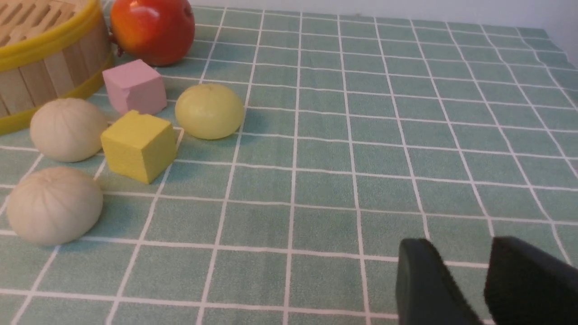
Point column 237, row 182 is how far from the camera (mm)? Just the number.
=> 310
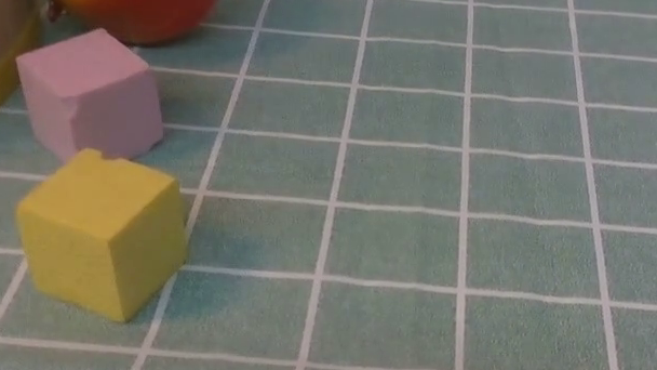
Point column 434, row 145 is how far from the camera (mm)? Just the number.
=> 388
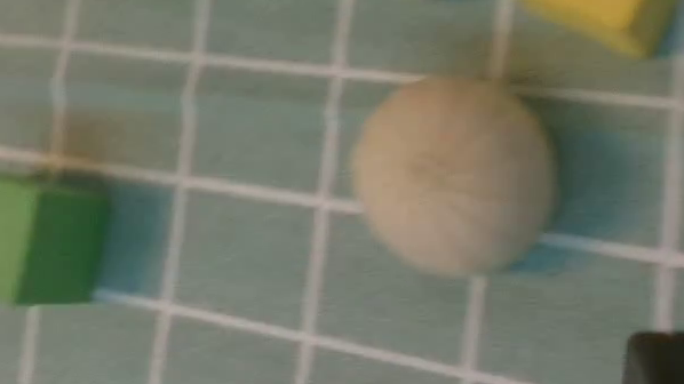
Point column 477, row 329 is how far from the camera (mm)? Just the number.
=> 281
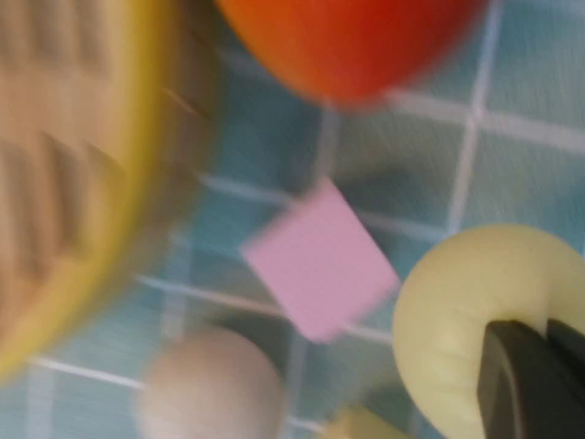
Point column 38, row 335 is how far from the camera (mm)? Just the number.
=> 150
